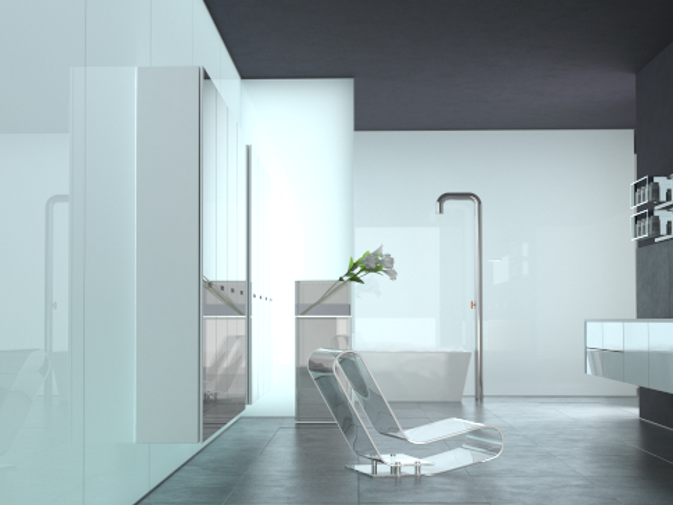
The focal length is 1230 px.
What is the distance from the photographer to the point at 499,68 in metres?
13.4

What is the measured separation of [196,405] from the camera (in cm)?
716

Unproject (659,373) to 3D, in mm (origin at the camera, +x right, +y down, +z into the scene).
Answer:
(2498, 937, 9565)

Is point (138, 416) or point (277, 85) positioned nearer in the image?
point (138, 416)

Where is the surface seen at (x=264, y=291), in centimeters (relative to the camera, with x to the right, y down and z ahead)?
(-70, 38, 1201)

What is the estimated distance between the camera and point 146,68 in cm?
728

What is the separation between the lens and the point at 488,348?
1742 cm

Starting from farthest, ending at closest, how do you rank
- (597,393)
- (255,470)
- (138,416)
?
1. (597,393)
2. (255,470)
3. (138,416)

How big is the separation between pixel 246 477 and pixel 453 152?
32.6 ft

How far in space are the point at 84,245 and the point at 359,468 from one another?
3.61 m

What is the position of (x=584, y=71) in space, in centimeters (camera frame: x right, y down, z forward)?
(271, -197, 1357)

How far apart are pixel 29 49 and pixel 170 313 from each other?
2581 millimetres

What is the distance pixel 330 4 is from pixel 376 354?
6620mm

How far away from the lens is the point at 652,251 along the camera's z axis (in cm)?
1285

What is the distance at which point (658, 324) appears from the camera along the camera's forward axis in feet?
31.5

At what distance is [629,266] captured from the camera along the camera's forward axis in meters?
17.5

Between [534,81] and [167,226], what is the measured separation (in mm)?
7810

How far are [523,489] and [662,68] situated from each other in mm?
6136

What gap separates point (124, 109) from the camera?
22.6 ft

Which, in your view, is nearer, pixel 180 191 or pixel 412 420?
pixel 180 191

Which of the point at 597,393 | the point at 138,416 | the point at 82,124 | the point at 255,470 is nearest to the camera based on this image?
the point at 82,124

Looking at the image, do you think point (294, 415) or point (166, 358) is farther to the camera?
point (294, 415)

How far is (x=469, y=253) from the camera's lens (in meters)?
17.5
